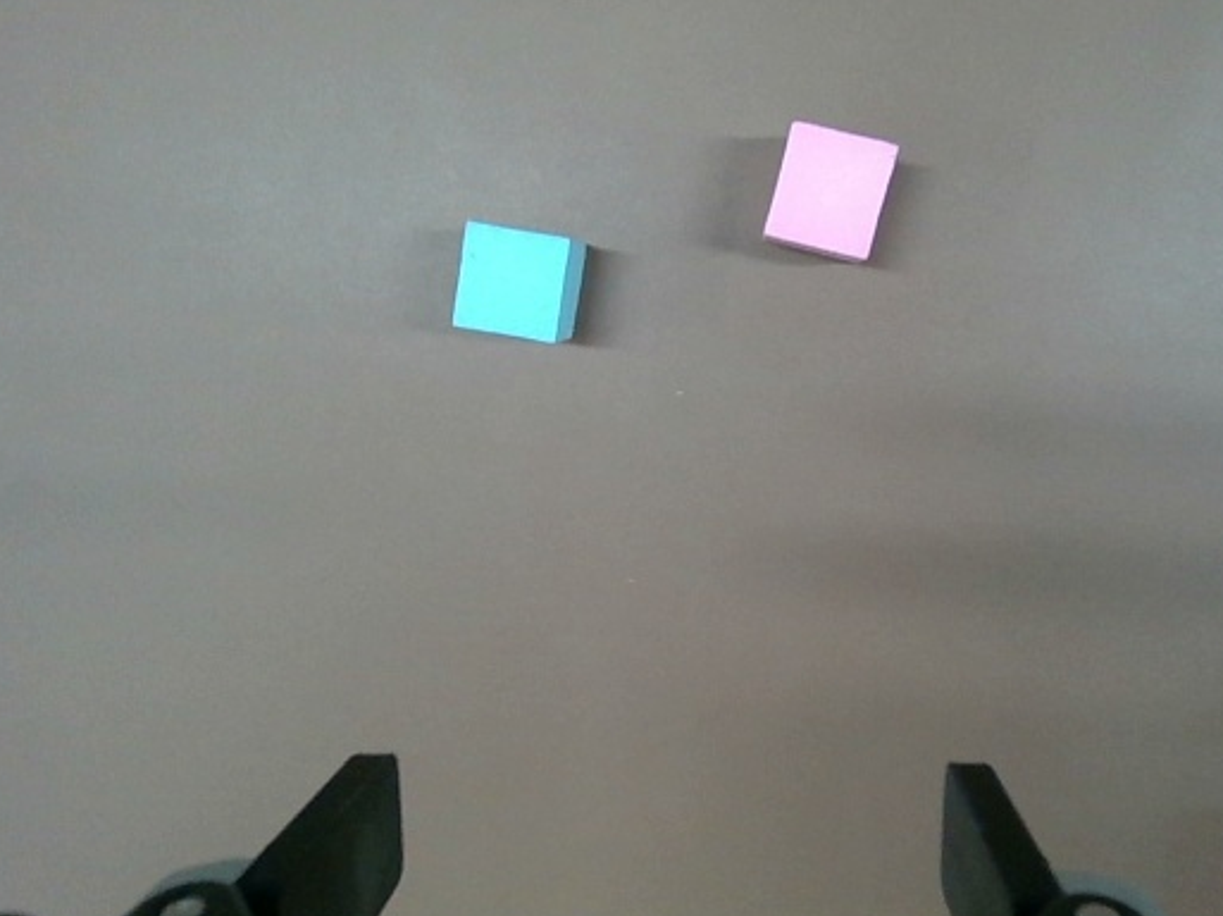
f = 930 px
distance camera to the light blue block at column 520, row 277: 0.515 m.
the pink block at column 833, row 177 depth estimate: 0.506 m.
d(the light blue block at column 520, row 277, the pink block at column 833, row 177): 0.181 m.
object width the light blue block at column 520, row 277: 0.066 m.
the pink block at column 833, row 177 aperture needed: 0.059 m.
